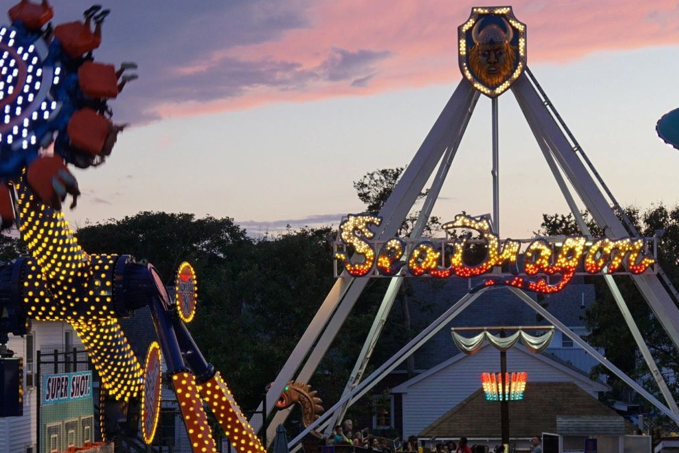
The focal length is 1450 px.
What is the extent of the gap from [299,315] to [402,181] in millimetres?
21908

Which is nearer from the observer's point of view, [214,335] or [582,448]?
[582,448]

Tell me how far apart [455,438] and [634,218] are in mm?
24112

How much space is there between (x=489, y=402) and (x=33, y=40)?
3473cm

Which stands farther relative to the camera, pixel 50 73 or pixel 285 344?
pixel 285 344

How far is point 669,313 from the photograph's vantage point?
109ft

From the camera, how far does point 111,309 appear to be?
19840 mm

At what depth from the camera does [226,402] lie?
1991cm

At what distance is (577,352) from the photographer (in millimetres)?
54634

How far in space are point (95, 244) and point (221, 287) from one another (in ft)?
58.9

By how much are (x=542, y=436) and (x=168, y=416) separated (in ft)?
41.2

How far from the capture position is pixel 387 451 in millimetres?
36288

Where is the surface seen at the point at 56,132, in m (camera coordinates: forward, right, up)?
(18.65, -3.61, 1.20)

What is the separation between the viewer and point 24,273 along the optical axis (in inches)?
781

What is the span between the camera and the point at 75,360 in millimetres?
26530

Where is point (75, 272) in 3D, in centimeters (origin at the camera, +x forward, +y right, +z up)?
(1968, -355, -62)

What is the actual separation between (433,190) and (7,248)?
44.1 m

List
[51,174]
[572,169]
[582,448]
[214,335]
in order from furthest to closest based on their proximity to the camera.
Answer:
1. [214,335]
2. [572,169]
3. [582,448]
4. [51,174]

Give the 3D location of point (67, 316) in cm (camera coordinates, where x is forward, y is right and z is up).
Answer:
(2000, -373, -124)

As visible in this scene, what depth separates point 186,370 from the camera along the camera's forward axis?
64.0 feet

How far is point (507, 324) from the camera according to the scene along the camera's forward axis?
58.7m

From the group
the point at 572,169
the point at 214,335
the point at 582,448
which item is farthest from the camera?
the point at 214,335
